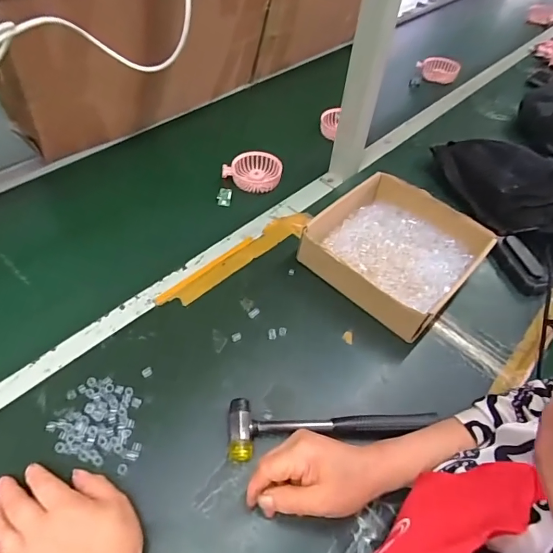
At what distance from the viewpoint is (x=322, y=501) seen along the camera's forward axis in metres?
0.376

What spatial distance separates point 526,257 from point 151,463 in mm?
584

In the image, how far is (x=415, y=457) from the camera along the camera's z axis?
15.55 inches

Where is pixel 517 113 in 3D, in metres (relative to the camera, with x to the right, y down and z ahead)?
(0.536, -0.364, 0.931)

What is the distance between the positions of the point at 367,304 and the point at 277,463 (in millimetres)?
250

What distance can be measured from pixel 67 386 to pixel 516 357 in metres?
0.551

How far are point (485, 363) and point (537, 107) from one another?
622mm

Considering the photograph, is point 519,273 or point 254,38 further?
point 254,38

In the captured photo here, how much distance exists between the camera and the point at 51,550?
34.0 centimetres

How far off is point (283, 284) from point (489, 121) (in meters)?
0.663

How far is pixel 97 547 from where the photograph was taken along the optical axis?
0.347m

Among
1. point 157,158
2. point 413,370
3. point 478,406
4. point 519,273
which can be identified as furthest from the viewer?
point 157,158

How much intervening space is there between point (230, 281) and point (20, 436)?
300 mm

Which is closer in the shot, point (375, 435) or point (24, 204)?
point (375, 435)

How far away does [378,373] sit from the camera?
520 millimetres

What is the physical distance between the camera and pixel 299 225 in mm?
659

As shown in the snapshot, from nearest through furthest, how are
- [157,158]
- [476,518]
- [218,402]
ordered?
1. [476,518]
2. [218,402]
3. [157,158]

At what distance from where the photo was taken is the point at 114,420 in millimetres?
451

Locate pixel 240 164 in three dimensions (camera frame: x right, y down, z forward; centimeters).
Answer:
(-6.6, -20.5, 75.7)

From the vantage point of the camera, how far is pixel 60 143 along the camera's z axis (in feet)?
2.369

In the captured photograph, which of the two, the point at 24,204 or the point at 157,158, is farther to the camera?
the point at 157,158

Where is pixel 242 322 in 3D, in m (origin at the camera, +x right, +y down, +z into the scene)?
(-0.045, 0.059, 0.542)

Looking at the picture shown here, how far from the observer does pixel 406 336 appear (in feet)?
1.774
